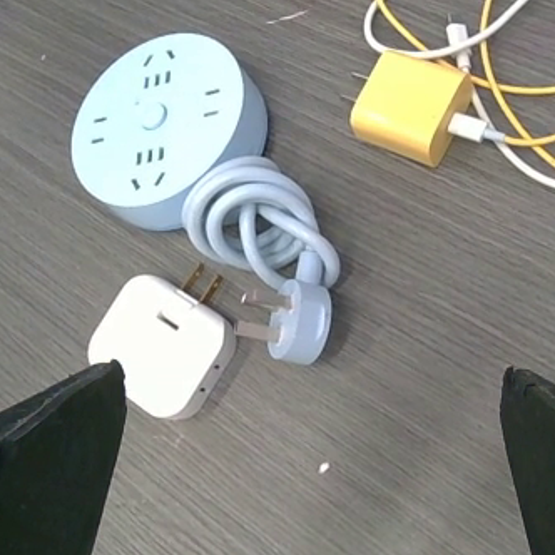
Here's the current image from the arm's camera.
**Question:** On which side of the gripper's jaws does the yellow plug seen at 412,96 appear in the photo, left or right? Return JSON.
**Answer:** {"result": "right"}

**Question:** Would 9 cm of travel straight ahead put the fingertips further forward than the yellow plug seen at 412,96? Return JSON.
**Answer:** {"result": false}

